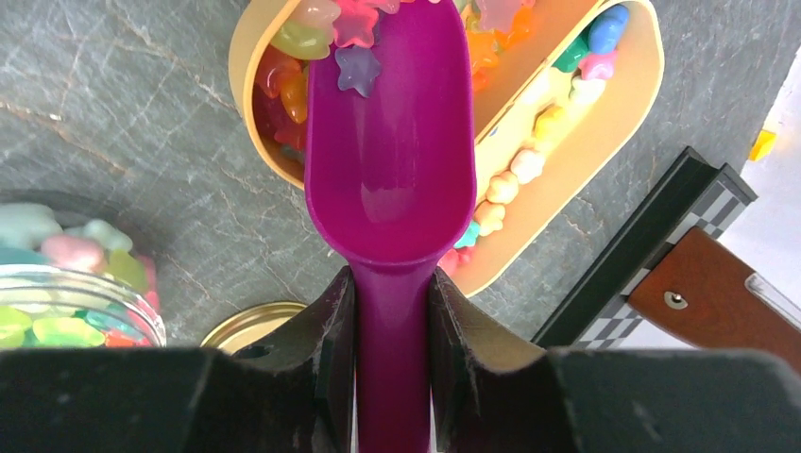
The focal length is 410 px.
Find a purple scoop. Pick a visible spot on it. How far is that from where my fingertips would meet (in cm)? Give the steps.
Where the fingertips would meet: pixel (394, 273), depth: about 15.0 cm
Purple scoop: pixel (390, 164), depth: about 15.7 cm
Forward = object depth - fingertip depth = 15.7 - 15.0 = 0.7 cm
Right of the fingertips: about -0.1 cm
Down from the fingertips: about -4.1 cm
Straight-line distance = sqrt(forward^2 + right^2 + down^2) = sqrt(0.7^2 + (-0.1)^2 + (-4.1)^2) = 4.2 cm
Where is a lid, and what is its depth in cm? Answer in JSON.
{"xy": [263, 318], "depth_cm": 24.0}
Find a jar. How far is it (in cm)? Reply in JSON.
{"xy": [78, 296], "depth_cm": 13.8}
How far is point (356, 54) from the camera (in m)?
0.150
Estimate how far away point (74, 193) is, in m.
0.162
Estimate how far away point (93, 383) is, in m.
0.032
